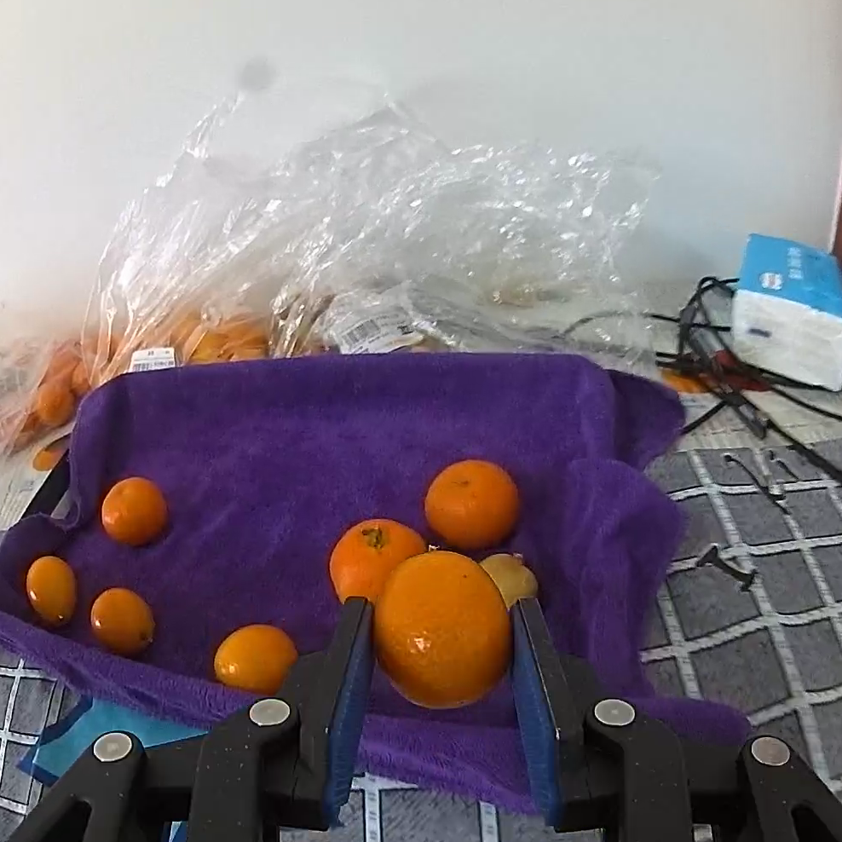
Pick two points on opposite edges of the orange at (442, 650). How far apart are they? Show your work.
True span ≈ 3.6 cm
Edge pixels: (442, 550), (442, 707)
Span in the image = 707 − 550 = 157 px
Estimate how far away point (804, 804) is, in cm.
5.0
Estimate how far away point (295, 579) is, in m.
0.236
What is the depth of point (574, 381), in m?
0.271
